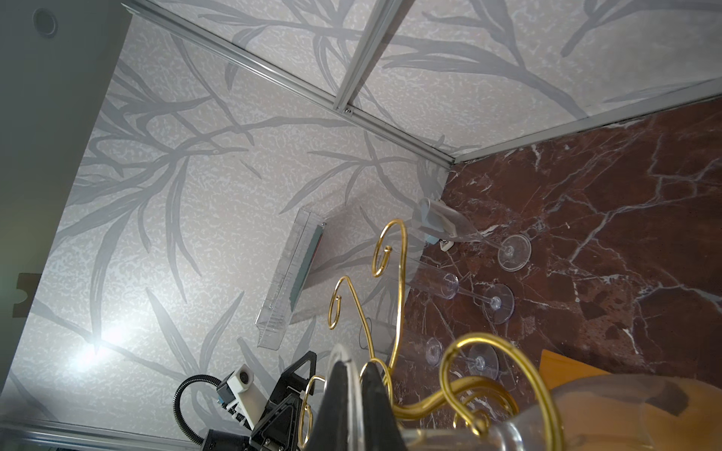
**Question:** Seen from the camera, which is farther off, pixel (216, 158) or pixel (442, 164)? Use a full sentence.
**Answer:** Of pixel (216, 158) and pixel (442, 164), the more distant from the viewpoint is pixel (442, 164).

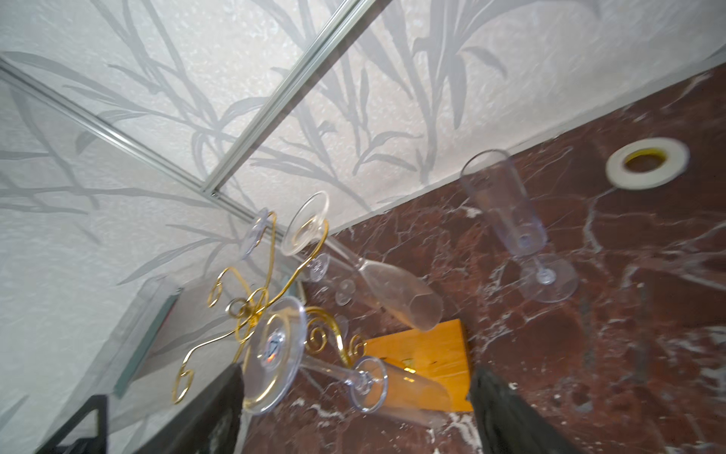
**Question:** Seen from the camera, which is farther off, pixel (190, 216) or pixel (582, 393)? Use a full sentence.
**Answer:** Of pixel (190, 216) and pixel (582, 393), the more distant from the viewpoint is pixel (190, 216).

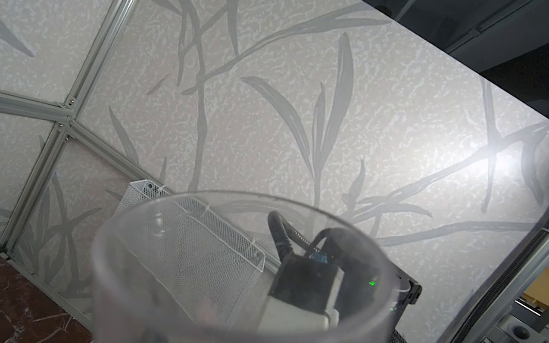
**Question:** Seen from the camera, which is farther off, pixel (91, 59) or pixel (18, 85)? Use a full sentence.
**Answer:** Of pixel (91, 59) and pixel (18, 85), the more distant from the viewpoint is pixel (91, 59).

